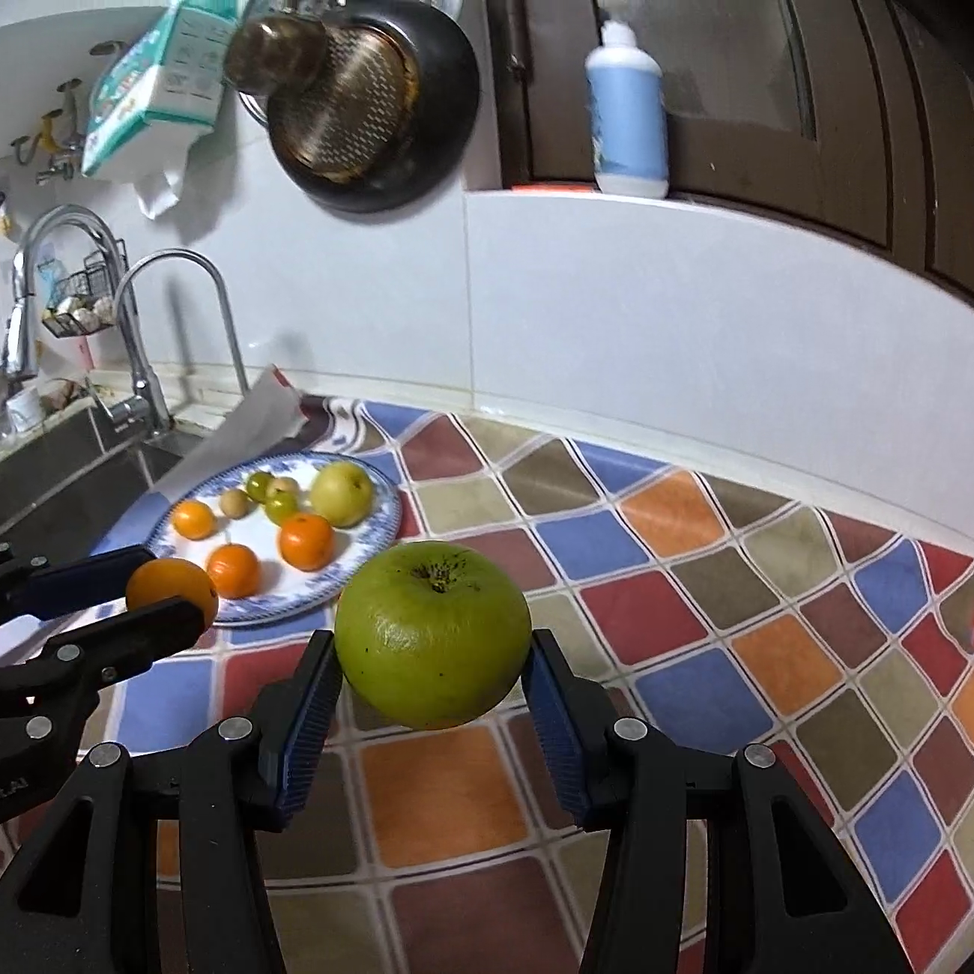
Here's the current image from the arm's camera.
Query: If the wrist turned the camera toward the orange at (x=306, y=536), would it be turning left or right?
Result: left
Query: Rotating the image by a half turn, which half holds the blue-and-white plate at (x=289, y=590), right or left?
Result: right
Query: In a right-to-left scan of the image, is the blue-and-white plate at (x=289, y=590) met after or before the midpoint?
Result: after
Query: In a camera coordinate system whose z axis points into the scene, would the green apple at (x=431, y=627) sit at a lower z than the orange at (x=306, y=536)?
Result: yes
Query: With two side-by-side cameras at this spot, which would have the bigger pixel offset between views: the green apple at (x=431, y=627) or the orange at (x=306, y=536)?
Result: the green apple
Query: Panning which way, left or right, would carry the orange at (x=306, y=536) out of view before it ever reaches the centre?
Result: right
